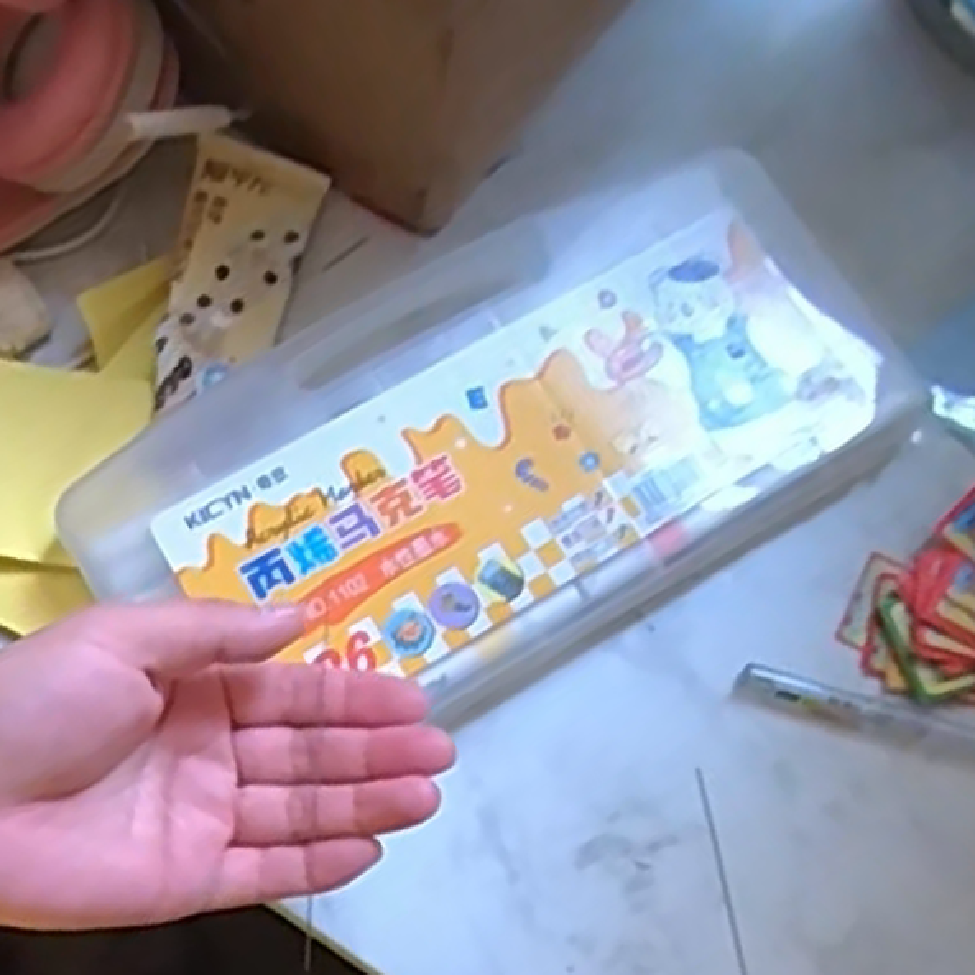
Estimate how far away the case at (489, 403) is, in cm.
43.6
